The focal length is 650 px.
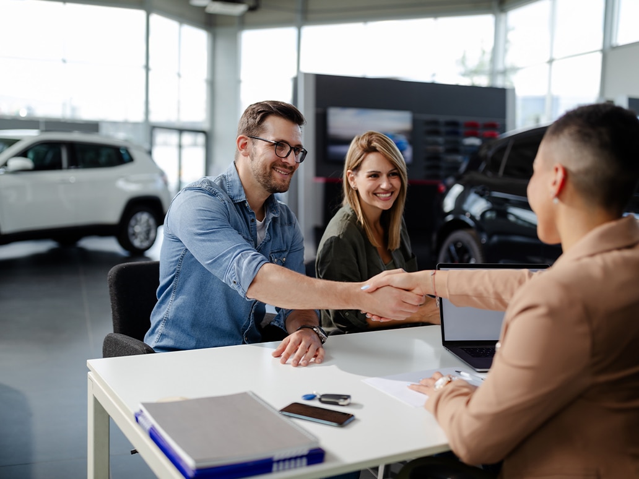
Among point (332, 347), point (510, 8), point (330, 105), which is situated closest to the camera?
point (332, 347)

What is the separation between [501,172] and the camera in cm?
506

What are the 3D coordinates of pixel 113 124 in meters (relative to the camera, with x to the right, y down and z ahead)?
(-4.62, -2.59, 14.47)

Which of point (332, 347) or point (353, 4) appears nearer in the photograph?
point (332, 347)

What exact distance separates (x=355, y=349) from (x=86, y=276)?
19.2ft

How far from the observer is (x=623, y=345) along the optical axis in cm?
103

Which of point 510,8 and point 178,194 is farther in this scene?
point 510,8

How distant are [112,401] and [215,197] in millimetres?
857

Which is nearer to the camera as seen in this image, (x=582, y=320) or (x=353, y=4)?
(x=582, y=320)

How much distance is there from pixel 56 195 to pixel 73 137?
2.58 feet

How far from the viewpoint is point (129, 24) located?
14678 mm

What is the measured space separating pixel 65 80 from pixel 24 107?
1.09 meters

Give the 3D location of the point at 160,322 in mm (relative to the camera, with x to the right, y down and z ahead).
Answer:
(-531, 275, 2150)

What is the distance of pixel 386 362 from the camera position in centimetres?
182

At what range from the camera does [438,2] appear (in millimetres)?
14610

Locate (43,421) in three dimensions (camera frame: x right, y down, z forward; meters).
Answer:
(-1.37, 0.90, 3.21)

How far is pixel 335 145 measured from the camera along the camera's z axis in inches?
298

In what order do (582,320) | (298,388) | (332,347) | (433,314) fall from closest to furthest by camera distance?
1. (582,320)
2. (298,388)
3. (332,347)
4. (433,314)

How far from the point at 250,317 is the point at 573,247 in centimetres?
129

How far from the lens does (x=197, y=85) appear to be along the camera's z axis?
16.2 metres

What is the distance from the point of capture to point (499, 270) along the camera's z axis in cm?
171

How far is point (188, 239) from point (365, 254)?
87 centimetres

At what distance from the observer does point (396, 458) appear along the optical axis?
1.22 metres
